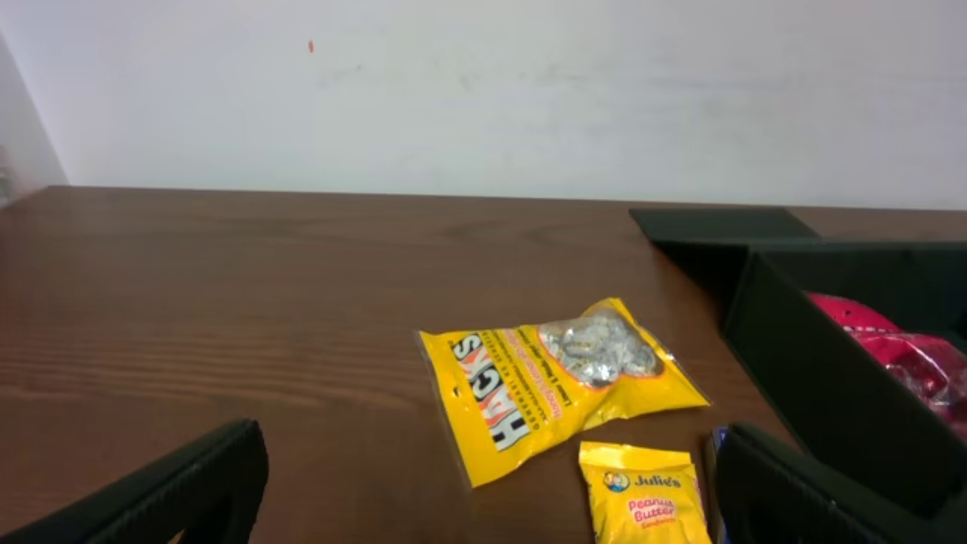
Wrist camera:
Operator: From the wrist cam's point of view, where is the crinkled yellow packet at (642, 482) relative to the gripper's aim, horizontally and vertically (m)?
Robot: right by 0.081 and down by 0.137
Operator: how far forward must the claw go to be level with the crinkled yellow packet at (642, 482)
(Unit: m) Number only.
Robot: 0.109
